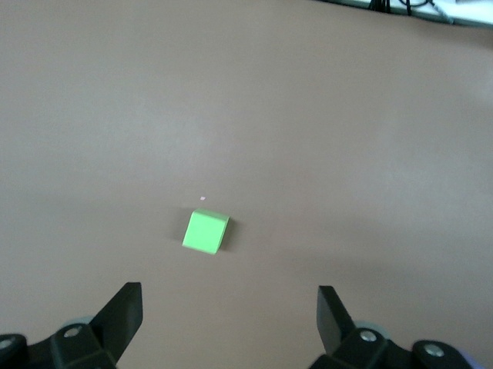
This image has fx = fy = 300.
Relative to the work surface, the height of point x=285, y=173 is 0 millimetres.
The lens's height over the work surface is 557 millimetres.
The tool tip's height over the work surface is 396 millimetres.
